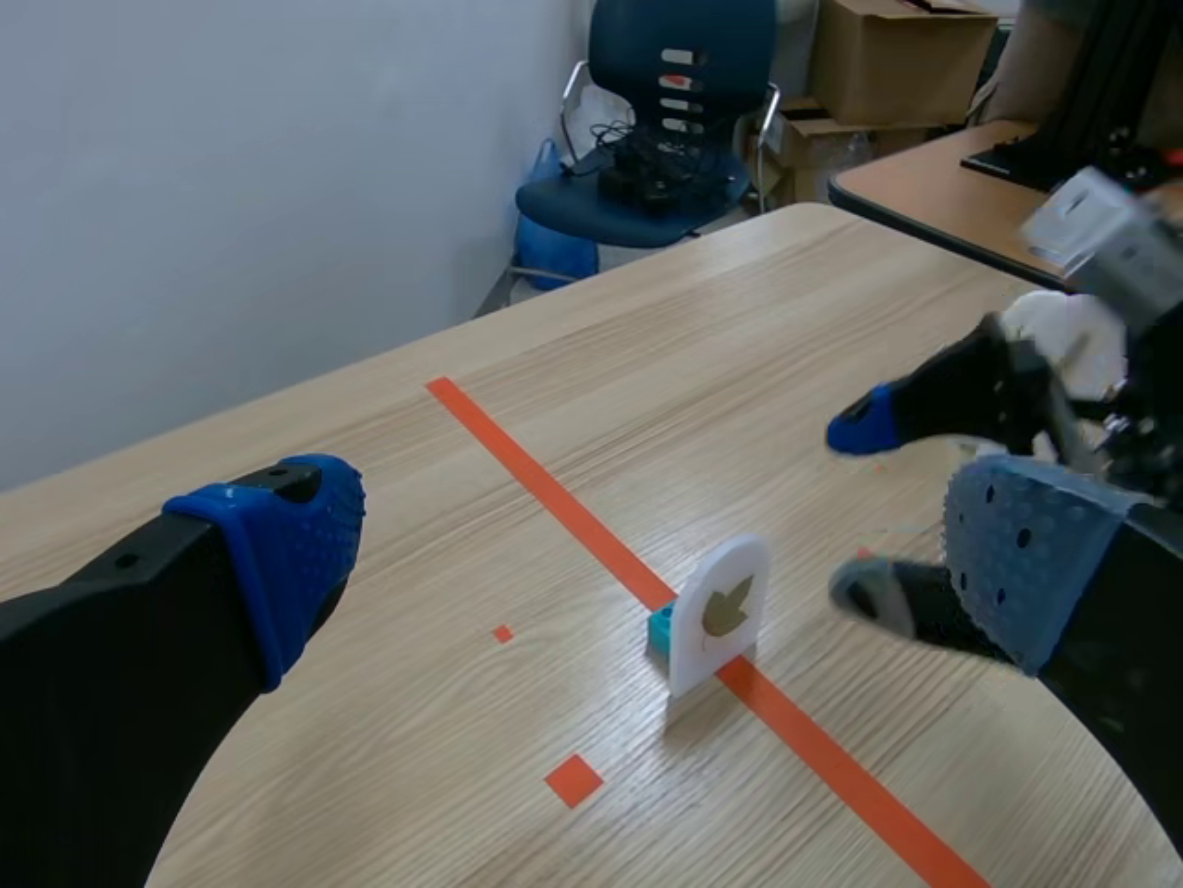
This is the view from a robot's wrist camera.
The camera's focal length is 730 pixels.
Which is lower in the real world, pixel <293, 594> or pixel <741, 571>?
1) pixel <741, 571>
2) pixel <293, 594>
1
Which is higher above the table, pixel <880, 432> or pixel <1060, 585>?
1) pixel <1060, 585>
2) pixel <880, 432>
1
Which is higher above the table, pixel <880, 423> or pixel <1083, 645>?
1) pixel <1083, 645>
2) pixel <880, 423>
1
